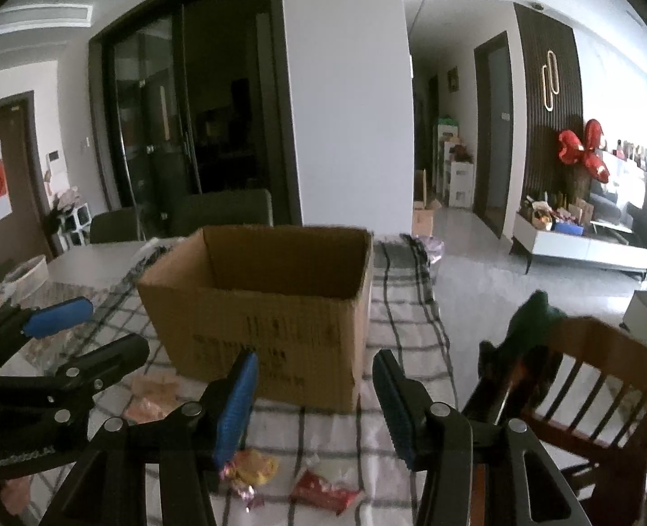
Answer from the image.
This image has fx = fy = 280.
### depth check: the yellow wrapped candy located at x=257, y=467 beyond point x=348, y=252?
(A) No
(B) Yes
(A) No

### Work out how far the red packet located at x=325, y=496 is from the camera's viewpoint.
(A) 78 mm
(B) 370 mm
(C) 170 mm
(C) 170 mm

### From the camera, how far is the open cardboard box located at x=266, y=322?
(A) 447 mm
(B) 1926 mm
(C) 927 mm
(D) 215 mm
(D) 215 mm

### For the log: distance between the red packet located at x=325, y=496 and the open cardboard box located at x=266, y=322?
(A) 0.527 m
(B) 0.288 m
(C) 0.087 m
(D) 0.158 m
(D) 0.158 m

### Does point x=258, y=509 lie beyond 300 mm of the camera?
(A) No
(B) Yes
(A) No

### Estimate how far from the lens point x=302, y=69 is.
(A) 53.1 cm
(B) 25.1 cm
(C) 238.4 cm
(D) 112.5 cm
(D) 112.5 cm

